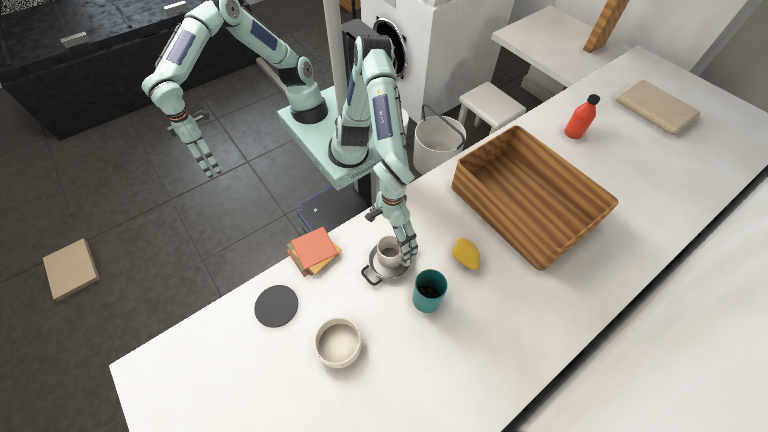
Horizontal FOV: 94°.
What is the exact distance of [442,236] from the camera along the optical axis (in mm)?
1352

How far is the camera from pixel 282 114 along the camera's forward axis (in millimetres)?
1663

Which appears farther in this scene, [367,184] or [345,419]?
[367,184]

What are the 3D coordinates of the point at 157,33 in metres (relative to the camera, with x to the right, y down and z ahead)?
(-1.758, -1.417, 2.791)

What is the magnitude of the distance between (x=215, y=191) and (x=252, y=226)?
44.1 centimetres

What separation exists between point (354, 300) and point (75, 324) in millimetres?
1937

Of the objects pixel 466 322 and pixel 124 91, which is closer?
pixel 466 322

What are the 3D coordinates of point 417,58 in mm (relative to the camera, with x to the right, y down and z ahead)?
(218, -1027, 2345)

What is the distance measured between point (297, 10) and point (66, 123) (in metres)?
2.455

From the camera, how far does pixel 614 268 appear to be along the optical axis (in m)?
1.284

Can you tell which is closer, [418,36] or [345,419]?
[345,419]

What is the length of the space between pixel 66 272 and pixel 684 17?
387.4 centimetres

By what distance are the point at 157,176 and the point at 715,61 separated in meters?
3.880

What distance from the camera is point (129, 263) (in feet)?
7.552

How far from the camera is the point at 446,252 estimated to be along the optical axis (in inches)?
51.78

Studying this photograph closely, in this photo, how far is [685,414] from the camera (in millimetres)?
451

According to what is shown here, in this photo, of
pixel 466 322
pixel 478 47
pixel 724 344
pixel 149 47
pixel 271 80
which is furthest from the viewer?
pixel 271 80

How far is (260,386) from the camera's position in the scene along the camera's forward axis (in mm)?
1071

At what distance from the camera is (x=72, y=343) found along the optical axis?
2.033m

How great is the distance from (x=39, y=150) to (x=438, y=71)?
123.27 inches

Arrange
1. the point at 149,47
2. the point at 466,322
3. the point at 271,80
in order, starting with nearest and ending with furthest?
1. the point at 466,322
2. the point at 149,47
3. the point at 271,80

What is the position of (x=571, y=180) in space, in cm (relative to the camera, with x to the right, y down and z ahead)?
(71.3, -13.5, 136.8)

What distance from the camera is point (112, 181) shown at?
2660mm
